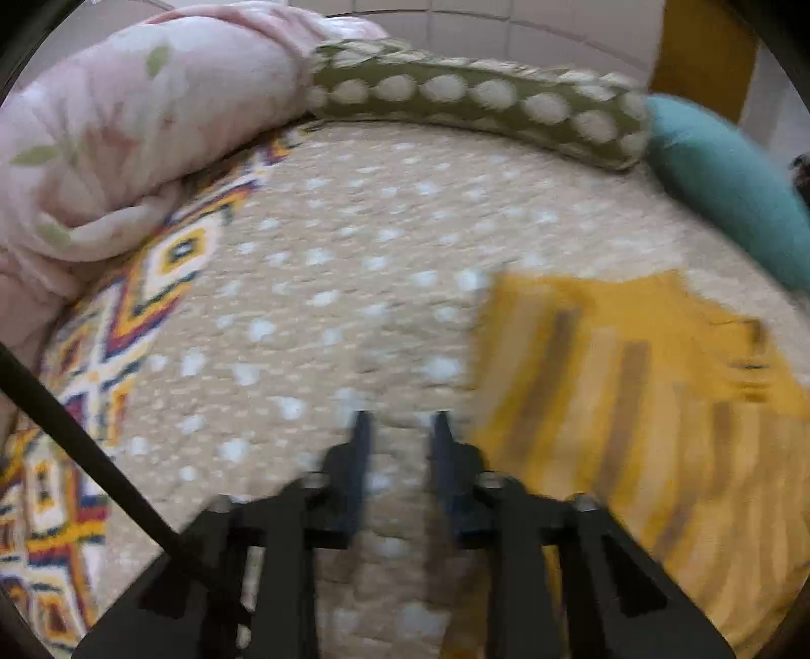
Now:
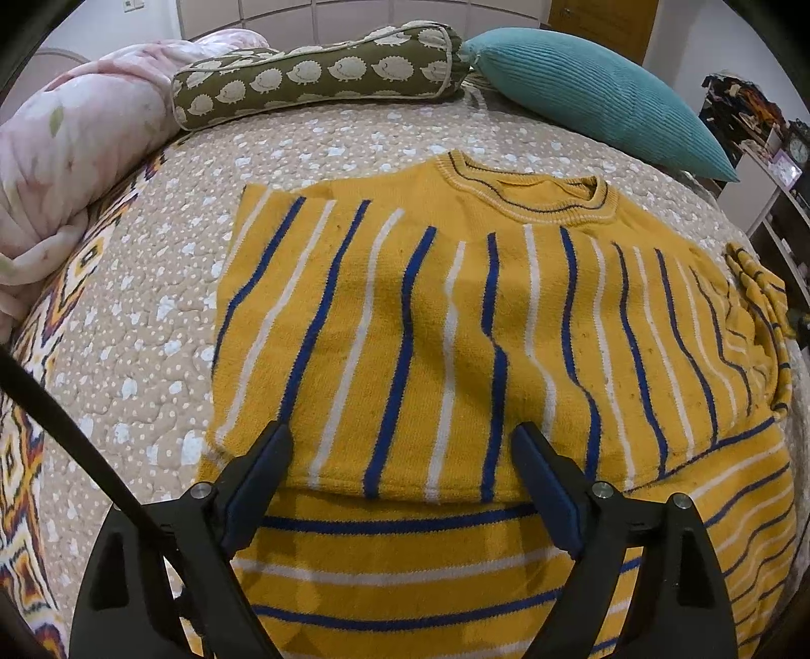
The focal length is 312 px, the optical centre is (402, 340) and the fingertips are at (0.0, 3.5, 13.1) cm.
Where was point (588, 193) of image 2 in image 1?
[756, 338]
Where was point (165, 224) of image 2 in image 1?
[318, 249]
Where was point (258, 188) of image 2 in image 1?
[526, 277]
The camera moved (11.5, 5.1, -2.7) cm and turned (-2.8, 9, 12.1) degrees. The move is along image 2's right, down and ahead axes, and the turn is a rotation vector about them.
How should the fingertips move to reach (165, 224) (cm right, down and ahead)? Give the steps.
Match in image 1: (318, 249)
Lens distortion: too large to triangulate
Depth by eye ≈ 20.0 cm
Right of the camera ≈ -20.8 cm
Down from the camera ≈ -10.2 cm
From the fingertips = (right, down, depth) − fingertips = (-20.8, -10.2, 20.0) − (0.0, 3.5, 13.1) = (-20.8, -13.7, 6.9) cm
Between the fingers? no
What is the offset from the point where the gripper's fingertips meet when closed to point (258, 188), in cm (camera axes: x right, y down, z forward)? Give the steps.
Match in image 1: (526, 277)
Lens distortion: too large to triangulate
Depth by eye ≈ 16.1 cm
Right of the camera ≈ -8.9 cm
Down from the camera ≈ -9.4 cm
From the fingertips = (right, down, depth) − fingertips = (-8.9, -9.4, 16.1) − (0.0, 3.5, 13.1) = (-8.9, -12.9, 3.0) cm
Between the fingers? no
